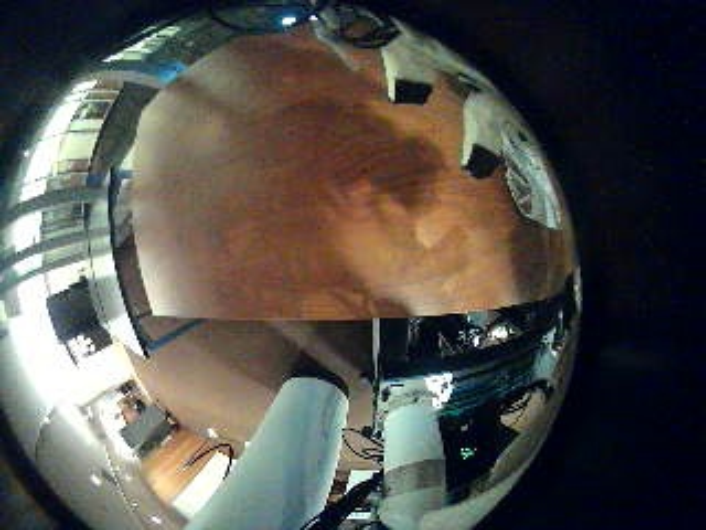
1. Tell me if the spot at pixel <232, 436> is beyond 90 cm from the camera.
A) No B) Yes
B) Yes
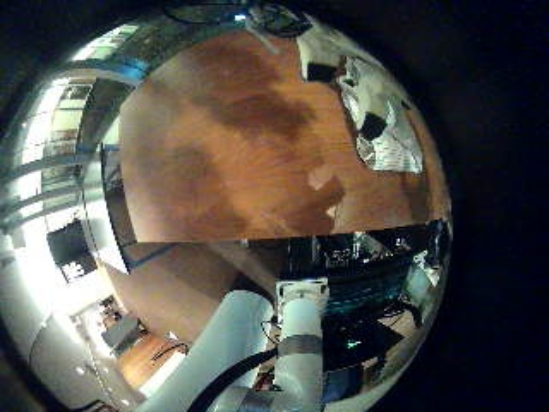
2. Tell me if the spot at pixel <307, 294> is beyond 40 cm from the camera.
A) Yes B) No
B) No
